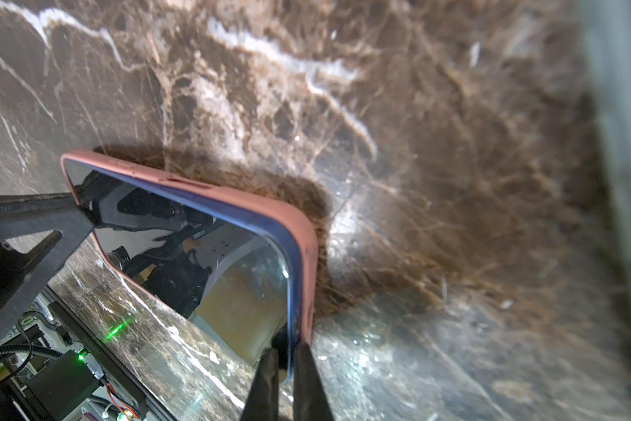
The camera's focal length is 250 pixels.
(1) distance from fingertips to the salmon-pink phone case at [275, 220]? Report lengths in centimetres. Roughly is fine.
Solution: 5
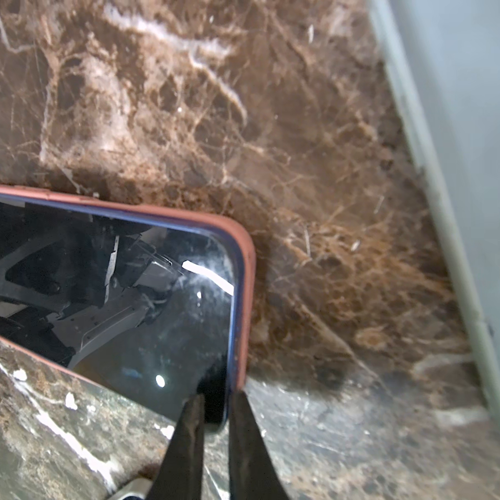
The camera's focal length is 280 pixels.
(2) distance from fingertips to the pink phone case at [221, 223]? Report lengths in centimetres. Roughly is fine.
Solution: 6
